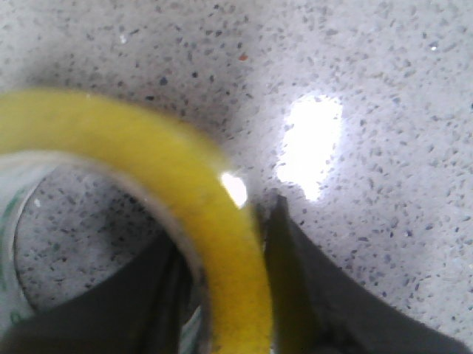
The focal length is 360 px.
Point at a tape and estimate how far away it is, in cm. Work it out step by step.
Position in the image: (151, 150)
Edge pixels: (40, 89), (271, 302)
Apparent span = √((271 − 40)² + (302 − 89)²) = 314 px
Actual span ≈ 7.6 cm
Distance = focal length × actual span / apparent span = 360 × 7.6 / 314 = 8.7 cm
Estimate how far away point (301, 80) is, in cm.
13.1
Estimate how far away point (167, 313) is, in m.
0.080
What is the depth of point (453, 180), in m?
0.133
